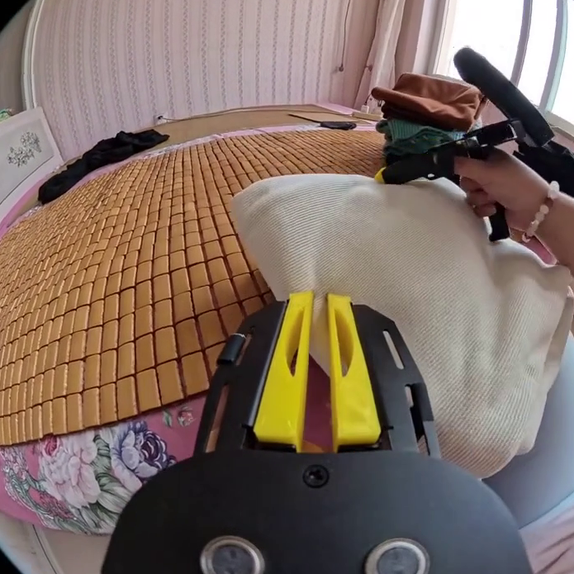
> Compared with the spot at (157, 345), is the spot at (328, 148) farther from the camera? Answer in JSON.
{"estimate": true}
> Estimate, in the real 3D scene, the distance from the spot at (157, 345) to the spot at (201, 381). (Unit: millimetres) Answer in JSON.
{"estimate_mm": 70}
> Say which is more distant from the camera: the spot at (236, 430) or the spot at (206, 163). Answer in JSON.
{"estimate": "spot at (206, 163)"}
